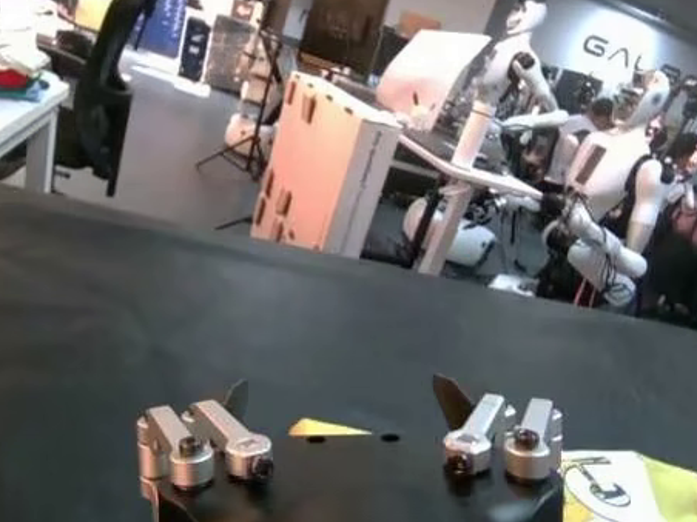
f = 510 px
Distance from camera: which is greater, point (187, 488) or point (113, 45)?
point (113, 45)

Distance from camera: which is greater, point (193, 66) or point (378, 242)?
point (193, 66)

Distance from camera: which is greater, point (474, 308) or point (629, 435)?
point (474, 308)

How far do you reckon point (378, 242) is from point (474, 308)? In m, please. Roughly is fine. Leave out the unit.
2.5

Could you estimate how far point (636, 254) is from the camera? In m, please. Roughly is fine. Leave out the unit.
2.0

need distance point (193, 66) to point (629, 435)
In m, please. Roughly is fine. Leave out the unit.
6.3

